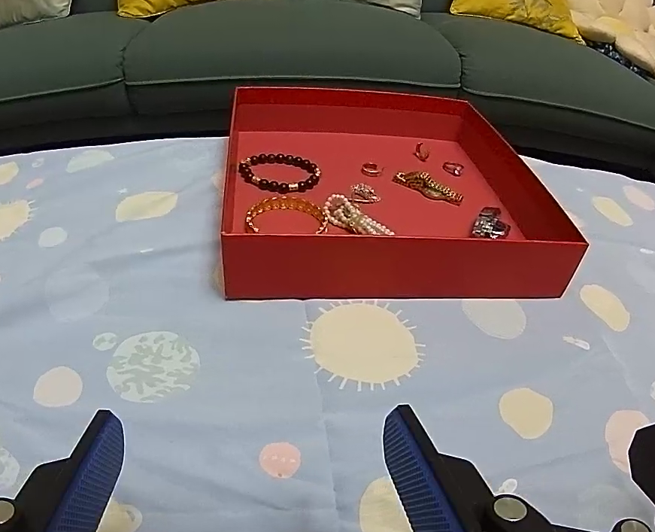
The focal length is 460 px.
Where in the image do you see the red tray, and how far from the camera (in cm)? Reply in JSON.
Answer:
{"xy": [395, 264], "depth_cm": 27.1}

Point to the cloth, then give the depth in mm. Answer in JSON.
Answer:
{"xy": [177, 419], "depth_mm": 211}

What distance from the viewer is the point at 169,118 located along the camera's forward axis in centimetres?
91.2

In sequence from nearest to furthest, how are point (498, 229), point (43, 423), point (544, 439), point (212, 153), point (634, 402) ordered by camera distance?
1. point (43, 423)
2. point (544, 439)
3. point (634, 402)
4. point (498, 229)
5. point (212, 153)

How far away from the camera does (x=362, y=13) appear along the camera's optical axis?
1010 millimetres

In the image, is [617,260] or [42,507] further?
[617,260]

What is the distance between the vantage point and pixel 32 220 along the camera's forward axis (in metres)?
0.322

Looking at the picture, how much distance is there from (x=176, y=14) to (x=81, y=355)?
1.001 m

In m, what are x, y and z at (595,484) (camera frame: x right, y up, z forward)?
(0.149, -0.111, 0.200)

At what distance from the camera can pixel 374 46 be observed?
34.93 inches

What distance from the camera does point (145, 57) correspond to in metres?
0.824

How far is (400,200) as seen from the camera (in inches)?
14.94

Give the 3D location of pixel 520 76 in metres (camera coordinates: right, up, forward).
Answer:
(0.440, 0.421, 0.919)

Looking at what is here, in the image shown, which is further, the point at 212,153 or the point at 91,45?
the point at 91,45

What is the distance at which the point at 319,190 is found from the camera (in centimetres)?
37.8

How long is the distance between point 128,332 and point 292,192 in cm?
17.9

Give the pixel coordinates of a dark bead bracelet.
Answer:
[279,170]

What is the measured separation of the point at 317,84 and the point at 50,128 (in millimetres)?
590

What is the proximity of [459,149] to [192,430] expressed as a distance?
38.6 centimetres

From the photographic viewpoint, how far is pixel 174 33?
85.7cm
